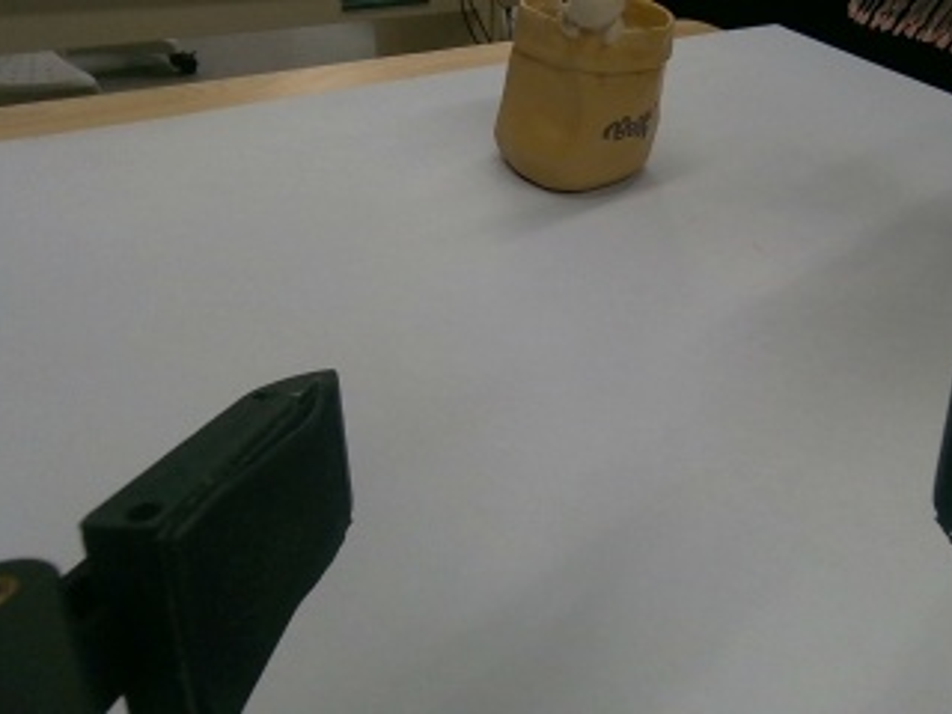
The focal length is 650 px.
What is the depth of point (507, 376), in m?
0.23
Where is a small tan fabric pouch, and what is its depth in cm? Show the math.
Pixel: (584, 99)
Opposite edges: (506, 78), (658, 106)
Size in the image = sqrt((658 - 506)^2 + (106 - 78)^2) = 155 px
Physical size ≈ 7.5 cm
Distance = focal length * physical size / size in the image = 650 * 7.5 / 155 = 31.5 cm
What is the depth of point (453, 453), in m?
0.20
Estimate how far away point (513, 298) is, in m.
0.26
